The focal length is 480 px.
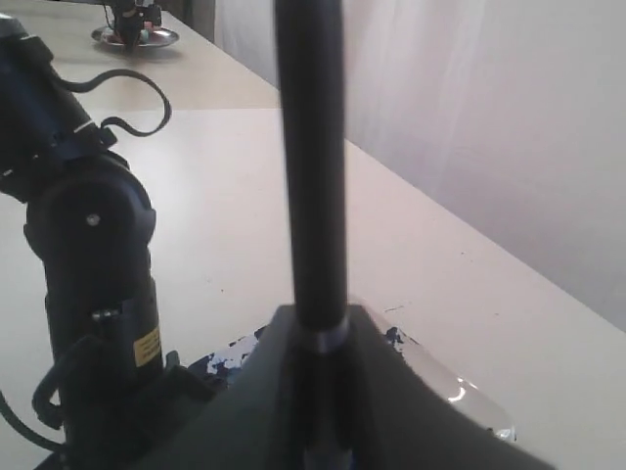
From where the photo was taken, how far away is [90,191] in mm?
251

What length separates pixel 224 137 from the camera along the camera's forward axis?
1057 mm

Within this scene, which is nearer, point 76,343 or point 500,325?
point 76,343

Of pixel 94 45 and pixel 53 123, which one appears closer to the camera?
pixel 53 123

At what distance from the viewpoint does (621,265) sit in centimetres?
67.5

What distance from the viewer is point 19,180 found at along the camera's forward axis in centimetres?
24.9

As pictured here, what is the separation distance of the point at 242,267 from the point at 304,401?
0.547 meters

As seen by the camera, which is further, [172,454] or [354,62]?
[354,62]

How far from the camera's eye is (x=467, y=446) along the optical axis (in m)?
0.063

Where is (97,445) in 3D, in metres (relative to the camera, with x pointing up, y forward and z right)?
(-0.132, 0.278, -0.123)

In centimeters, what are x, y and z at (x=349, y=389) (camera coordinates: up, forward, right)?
(-3.4, 9.5, 0.7)

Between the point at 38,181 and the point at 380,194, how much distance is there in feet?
2.393

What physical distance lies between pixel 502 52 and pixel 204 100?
0.762 m

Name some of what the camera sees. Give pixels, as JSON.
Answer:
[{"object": "brush", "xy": [311, 147]}]

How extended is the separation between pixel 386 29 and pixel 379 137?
0.775 feet

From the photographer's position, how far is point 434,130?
3.180 ft

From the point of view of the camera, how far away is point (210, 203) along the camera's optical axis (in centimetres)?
77.7

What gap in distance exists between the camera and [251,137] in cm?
108.6
